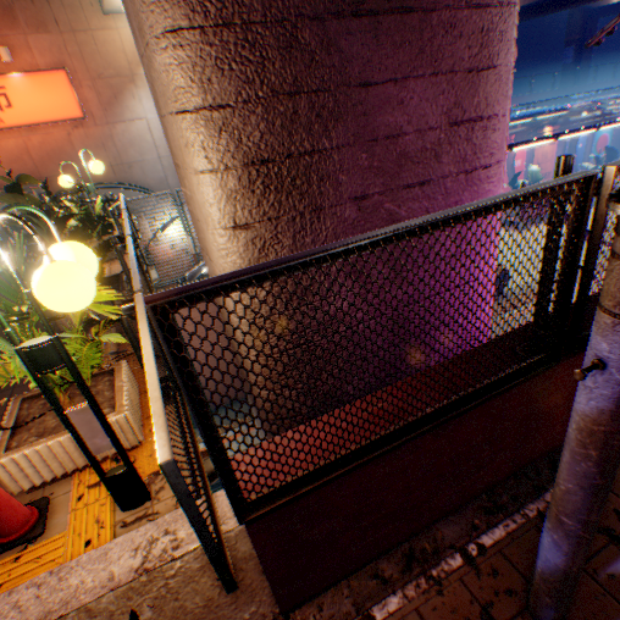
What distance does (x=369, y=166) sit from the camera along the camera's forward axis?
10.8 feet

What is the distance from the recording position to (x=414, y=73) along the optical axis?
317 centimetres

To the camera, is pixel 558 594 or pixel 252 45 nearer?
pixel 558 594

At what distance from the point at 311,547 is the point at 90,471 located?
240 cm

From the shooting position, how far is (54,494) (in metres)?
3.41

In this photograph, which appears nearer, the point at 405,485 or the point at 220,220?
the point at 405,485

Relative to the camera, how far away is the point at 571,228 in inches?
80.3

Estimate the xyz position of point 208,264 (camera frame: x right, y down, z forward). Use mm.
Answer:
(-1016, -447, 4108)

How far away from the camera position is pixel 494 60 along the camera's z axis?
11.2ft

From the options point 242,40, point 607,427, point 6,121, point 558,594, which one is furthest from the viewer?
point 6,121

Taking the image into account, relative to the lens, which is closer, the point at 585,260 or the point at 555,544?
the point at 555,544

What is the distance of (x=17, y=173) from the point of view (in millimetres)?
16497

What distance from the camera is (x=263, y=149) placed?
2.93m

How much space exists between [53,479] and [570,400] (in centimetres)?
439

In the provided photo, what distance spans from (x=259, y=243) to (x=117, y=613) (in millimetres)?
2658

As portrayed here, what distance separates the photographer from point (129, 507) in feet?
10.2

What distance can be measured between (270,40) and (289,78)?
0.77 ft

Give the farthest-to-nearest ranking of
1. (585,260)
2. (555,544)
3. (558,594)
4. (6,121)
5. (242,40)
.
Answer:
(6,121), (242,40), (585,260), (558,594), (555,544)

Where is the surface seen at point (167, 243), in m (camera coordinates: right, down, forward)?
(-3.90, -1.80, 11.40)

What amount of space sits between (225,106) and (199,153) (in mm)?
351

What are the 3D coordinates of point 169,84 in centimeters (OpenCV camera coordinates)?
(-90, -145, 274)

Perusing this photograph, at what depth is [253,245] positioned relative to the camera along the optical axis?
3170 millimetres

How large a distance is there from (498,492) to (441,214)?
7.56 feet
